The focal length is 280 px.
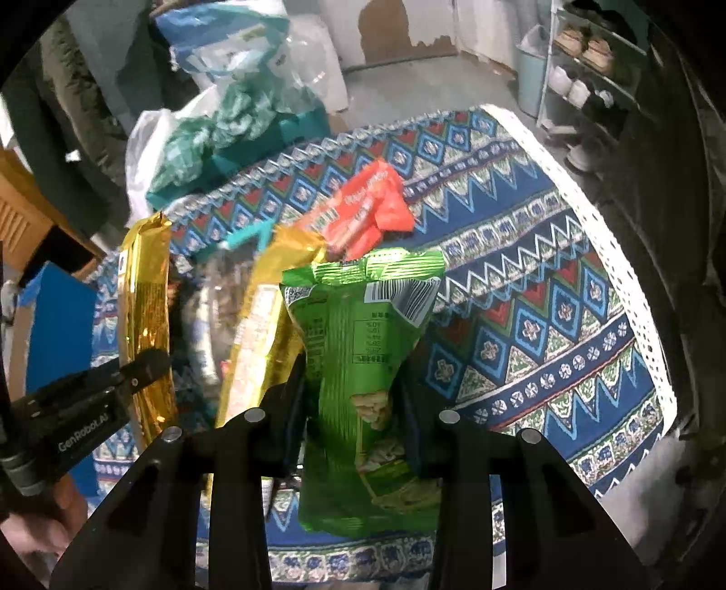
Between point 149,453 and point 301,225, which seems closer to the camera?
point 149,453

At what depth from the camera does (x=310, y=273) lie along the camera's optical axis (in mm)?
125

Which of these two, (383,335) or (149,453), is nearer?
(149,453)

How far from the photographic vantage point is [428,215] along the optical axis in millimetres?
241

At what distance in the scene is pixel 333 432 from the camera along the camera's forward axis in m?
0.092

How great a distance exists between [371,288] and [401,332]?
2.0cm

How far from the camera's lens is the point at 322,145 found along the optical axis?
286mm

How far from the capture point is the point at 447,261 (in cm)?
22.1

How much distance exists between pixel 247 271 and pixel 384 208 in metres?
0.118

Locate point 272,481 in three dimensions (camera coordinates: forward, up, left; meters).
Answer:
(0.170, -0.141, 0.059)

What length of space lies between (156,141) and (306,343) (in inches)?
20.76

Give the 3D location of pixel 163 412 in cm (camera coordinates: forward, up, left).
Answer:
(15.1, -8.3, 13.2)

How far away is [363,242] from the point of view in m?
0.221

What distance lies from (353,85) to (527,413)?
1.458 metres

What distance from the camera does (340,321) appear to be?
4.06 inches

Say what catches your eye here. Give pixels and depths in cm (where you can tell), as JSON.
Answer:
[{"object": "shoe rack", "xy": [590, 55]}, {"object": "gold biscuit pack", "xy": [145, 318], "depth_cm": 15.2}, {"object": "green snack bag", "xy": [363, 345], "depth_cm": 9.7}]

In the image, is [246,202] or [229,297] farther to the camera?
[246,202]

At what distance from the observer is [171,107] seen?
0.413 m
